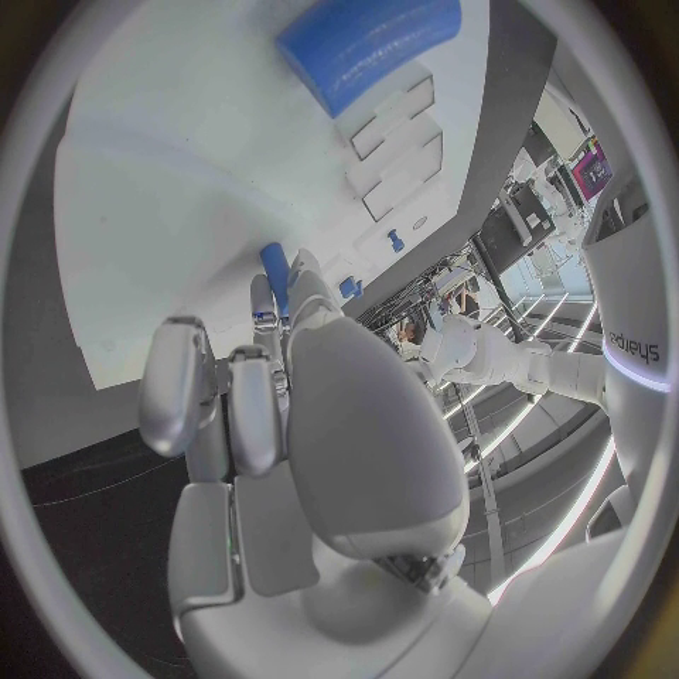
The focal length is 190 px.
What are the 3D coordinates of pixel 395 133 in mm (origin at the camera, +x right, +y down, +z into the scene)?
(39, -102, 89)

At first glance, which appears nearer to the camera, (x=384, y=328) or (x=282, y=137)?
(x=282, y=137)

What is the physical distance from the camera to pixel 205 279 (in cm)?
12.0

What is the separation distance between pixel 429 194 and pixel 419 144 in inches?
3.23

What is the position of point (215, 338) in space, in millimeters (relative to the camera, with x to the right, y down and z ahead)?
(-141, 0, 204)

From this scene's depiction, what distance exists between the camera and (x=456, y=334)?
0.35 metres

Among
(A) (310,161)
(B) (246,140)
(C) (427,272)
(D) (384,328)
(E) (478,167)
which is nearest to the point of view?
(B) (246,140)

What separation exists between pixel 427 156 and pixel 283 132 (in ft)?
0.36

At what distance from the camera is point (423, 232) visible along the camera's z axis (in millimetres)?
261

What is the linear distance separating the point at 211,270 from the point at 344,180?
0.11 metres

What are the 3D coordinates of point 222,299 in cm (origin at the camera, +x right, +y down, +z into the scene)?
(-9.9, -2.9, 15.3)

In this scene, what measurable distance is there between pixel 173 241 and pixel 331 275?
173 mm

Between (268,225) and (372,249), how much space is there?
14.5cm

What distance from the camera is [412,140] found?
0.10 meters

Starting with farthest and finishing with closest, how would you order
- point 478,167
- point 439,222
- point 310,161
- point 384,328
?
point 384,328 → point 439,222 → point 478,167 → point 310,161

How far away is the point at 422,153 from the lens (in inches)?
4.23

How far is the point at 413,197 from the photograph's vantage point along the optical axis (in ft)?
0.53

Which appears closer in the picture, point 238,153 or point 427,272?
point 238,153

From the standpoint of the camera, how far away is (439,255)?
475mm

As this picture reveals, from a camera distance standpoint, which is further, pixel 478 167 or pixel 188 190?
pixel 478 167

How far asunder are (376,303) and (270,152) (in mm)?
577

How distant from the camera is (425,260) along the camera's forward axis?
0.45 metres

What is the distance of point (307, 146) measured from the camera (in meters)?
0.08
